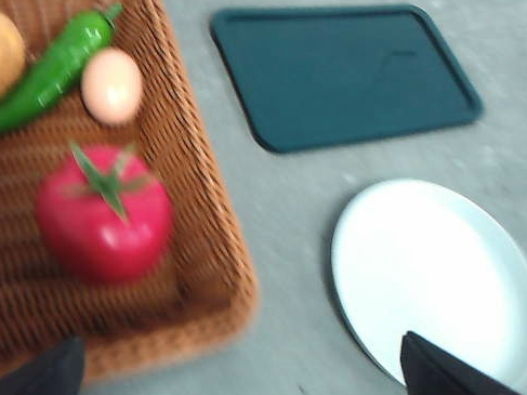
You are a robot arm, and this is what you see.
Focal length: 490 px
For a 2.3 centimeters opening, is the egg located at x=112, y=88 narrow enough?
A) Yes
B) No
B
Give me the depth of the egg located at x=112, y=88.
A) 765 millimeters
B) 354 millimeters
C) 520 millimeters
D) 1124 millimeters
B
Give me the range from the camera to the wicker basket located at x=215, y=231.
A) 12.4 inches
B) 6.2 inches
A
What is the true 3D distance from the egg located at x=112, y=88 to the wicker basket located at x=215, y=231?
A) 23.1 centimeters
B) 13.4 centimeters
B
